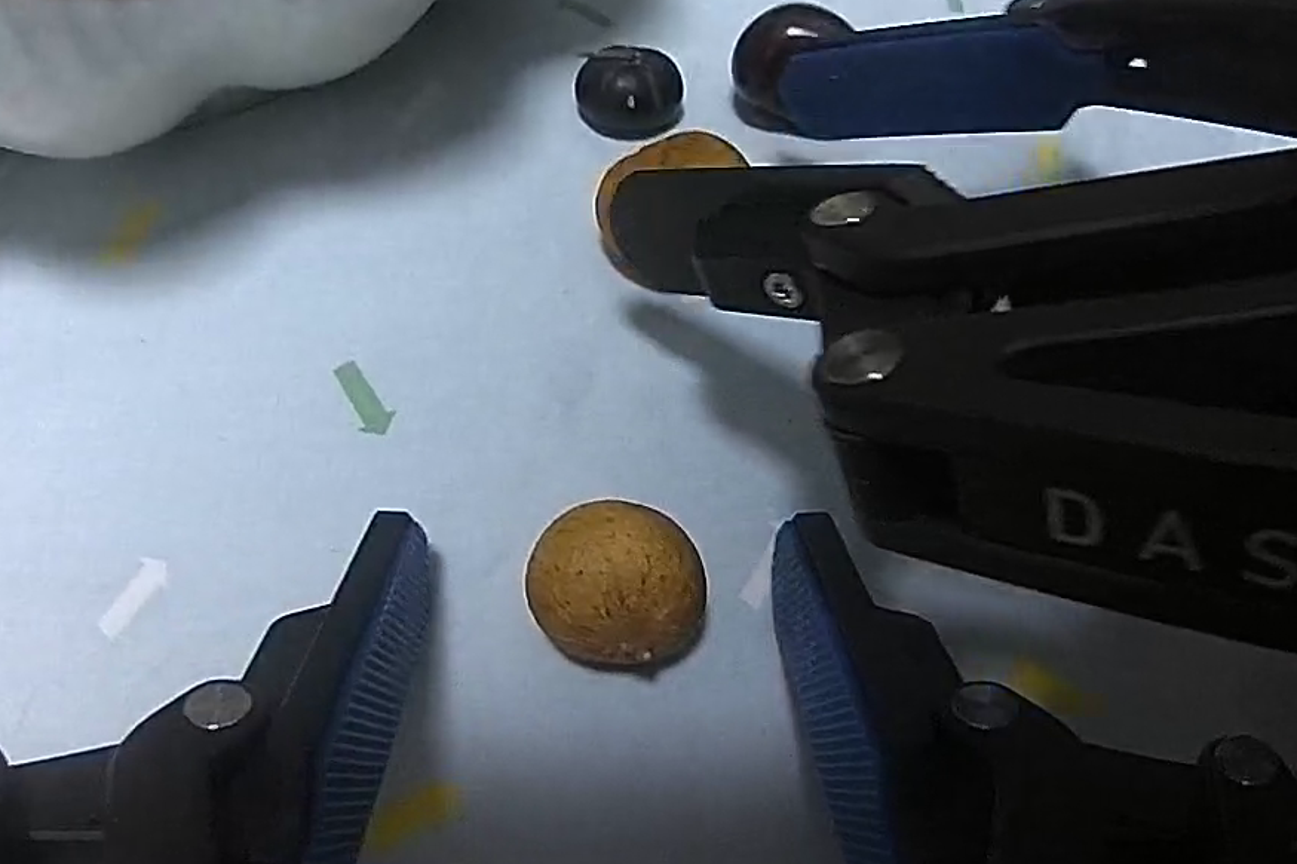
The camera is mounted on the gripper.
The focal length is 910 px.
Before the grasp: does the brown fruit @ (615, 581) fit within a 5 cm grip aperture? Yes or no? yes
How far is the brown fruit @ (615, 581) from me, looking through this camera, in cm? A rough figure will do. Seen from the camera, the brown fruit @ (615, 581) lies at a depth of 11 cm.
